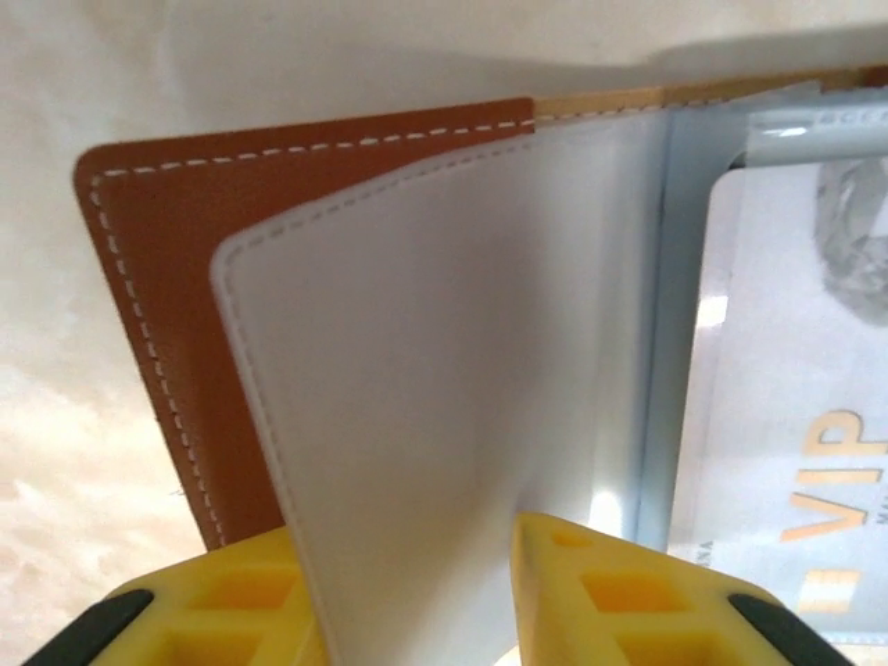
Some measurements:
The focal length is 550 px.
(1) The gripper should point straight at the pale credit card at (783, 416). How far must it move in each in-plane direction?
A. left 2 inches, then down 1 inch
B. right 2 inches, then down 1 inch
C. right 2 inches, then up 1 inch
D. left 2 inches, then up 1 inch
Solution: C
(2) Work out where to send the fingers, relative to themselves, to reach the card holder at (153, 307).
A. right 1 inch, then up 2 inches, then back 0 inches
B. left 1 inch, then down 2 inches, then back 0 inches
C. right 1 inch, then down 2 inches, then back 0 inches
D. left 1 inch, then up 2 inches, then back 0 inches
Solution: D
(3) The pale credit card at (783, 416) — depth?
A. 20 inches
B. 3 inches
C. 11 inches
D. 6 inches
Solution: B
